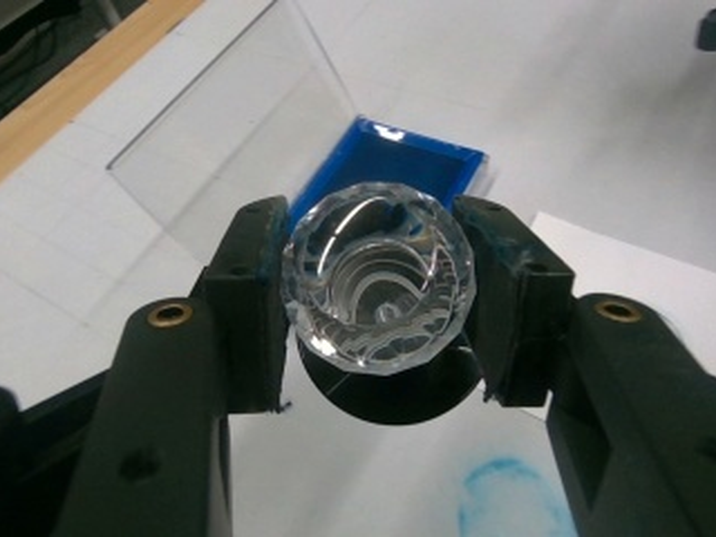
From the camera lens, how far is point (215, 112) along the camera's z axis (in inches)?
9.30

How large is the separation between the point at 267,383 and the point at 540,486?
6.34 inches

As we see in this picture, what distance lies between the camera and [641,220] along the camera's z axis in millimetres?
259

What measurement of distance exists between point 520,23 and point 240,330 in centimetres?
36.7

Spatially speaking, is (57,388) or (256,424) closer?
(256,424)

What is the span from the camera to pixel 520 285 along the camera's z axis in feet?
0.263

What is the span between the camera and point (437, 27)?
370 mm

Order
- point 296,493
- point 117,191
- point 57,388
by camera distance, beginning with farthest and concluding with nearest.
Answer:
point 117,191, point 57,388, point 296,493

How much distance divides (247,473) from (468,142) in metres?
0.226

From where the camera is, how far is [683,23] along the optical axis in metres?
0.337

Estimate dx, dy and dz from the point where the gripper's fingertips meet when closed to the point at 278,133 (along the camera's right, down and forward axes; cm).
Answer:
(-4.7, -7.2, 16.7)

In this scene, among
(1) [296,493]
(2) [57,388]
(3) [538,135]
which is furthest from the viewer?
(3) [538,135]

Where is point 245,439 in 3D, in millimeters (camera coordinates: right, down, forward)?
(-53, 79, 223)

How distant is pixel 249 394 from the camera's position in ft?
0.278

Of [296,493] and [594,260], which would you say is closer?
[296,493]

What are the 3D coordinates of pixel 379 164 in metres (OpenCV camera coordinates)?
(0.012, -0.061, 0.284)

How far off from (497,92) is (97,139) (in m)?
0.288

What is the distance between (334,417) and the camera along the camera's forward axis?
224mm

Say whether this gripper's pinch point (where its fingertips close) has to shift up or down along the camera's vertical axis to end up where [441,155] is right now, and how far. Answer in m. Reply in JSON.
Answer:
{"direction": "up", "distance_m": 0.061}

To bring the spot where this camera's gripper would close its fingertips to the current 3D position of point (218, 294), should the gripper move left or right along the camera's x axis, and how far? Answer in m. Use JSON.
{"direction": "left", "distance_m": 0.025}

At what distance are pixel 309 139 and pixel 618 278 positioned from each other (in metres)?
0.188

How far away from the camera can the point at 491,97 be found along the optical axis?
32.3 cm

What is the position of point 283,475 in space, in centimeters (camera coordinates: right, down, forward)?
(-3.3, 9.1, 21.3)

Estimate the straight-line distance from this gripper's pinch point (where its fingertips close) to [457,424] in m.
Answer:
0.137

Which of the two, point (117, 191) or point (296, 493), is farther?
point (117, 191)

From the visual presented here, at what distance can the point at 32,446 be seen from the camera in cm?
6.4

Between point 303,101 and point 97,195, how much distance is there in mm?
157
